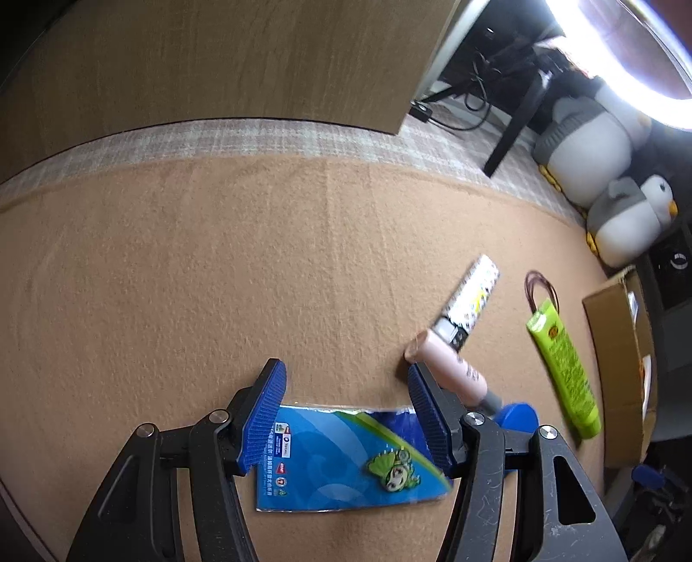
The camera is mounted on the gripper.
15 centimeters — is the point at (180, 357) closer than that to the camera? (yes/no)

Yes.

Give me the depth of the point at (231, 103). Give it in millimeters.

162 millimeters.

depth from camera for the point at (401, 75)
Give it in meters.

0.163 meters.

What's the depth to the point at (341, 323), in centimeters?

14.1 centimeters.

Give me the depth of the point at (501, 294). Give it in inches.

7.3 inches.

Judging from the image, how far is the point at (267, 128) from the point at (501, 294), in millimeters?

231 millimeters.

